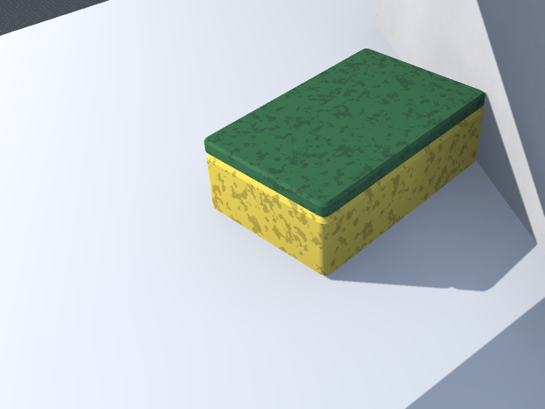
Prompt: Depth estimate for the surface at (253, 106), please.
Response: 0.350 metres

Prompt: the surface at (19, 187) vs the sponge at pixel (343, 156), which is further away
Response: the surface at (19, 187)

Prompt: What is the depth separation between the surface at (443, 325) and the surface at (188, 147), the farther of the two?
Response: 0.088 metres

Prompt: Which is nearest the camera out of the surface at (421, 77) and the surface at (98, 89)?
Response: the surface at (421, 77)

